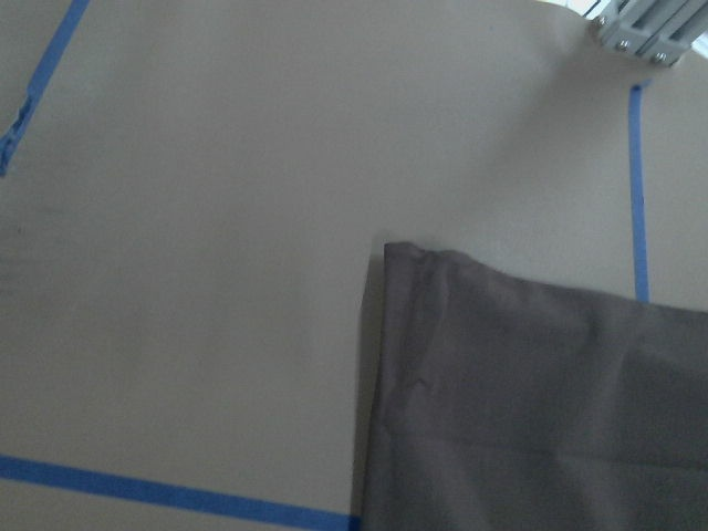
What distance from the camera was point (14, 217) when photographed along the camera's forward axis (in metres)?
0.261

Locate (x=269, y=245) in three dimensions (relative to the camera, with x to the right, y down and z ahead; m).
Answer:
(-0.047, -0.013, 0.286)

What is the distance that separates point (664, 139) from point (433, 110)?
17.9 cm

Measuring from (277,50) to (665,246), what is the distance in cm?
28.7

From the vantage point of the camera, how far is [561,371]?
300 mm

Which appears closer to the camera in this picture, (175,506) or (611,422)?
(175,506)

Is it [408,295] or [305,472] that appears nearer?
[305,472]

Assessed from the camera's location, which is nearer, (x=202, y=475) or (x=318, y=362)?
(x=202, y=475)

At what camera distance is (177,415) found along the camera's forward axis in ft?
0.823

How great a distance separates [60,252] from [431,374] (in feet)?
0.669

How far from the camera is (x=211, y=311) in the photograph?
0.882 ft

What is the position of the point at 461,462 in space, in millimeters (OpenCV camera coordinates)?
(56, 102, 271)

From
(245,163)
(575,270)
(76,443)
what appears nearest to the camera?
(76,443)

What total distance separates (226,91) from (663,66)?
0.332 meters

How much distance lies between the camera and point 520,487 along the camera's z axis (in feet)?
0.901

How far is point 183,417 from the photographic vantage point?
0.251 m

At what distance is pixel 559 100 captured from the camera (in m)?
0.364

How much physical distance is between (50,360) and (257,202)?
0.426ft

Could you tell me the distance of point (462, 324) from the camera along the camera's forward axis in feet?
0.967

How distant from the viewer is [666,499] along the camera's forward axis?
11.49 inches

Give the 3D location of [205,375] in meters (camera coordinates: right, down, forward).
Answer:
(-0.075, 0.054, 0.259)

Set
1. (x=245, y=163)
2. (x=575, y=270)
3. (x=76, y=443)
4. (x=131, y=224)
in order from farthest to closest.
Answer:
(x=575, y=270), (x=245, y=163), (x=131, y=224), (x=76, y=443)

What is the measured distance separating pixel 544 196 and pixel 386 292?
0.130 meters
